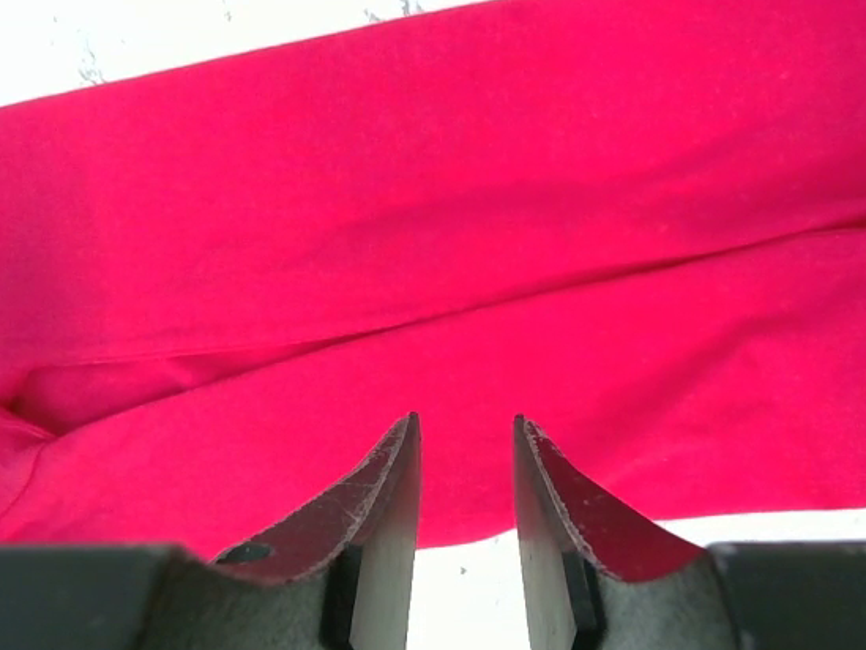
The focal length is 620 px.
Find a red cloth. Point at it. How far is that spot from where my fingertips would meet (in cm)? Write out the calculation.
Where the fingertips would meet: at (465, 433), depth: about 14.9 cm
Red cloth: at (656, 210), depth: about 23.7 cm
Forward = object depth - fingertip depth = 23.7 - 14.9 = 8.8 cm
Right of the fingertips: about 7.3 cm
Down from the fingertips: about -7.3 cm
Total distance = sqrt(forward^2 + right^2 + down^2) = sqrt(8.8^2 + 7.3^2 + (-7.3)^2) = 13.6 cm
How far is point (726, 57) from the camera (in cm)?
22.4
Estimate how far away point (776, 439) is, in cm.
24.1
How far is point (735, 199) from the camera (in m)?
0.23
